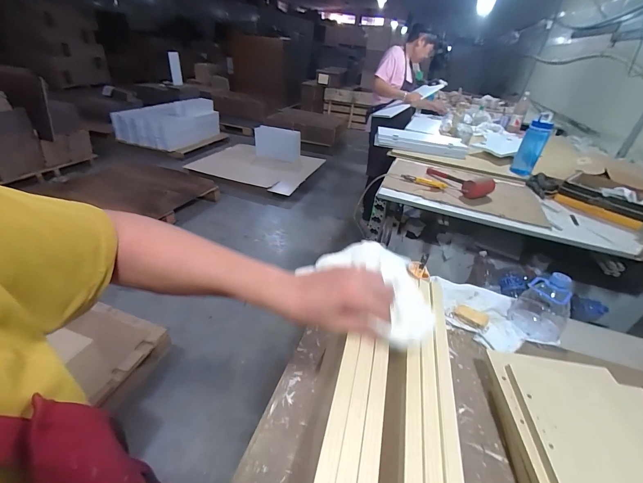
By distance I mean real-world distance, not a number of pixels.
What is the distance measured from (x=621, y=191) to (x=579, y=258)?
1.222 feet

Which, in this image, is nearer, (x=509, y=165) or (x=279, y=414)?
(x=279, y=414)

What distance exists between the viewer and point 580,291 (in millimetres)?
1522

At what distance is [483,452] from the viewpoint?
43.2 cm

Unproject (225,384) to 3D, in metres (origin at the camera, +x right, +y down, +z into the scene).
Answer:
(-0.464, 0.690, 1.452)

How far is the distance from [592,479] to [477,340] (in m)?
0.246

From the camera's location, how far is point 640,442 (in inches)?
15.64

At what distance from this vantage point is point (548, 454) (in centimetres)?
37.1

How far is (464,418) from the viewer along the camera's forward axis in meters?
0.469

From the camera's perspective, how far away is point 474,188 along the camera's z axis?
124.5 cm

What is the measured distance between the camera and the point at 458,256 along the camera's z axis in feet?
5.302

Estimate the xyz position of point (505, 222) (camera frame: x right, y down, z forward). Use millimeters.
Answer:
(690, -71, 1126)

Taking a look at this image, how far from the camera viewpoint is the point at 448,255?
1626 mm

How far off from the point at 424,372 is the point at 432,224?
4.502ft

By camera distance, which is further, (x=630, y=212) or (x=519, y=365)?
(x=630, y=212)

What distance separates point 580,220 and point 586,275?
457 millimetres

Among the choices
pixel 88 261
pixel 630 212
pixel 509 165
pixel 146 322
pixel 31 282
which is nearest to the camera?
pixel 31 282

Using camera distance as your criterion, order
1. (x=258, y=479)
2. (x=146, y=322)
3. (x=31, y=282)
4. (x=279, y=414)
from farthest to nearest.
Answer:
(x=146, y=322) → (x=279, y=414) → (x=258, y=479) → (x=31, y=282)

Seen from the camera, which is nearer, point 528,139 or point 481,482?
point 481,482

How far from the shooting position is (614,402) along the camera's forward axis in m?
0.434

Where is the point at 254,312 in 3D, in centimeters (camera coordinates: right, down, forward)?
(-37.2, 39.1, 165.9)

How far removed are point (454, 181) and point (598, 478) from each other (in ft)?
3.709

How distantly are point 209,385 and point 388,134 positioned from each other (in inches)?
67.03
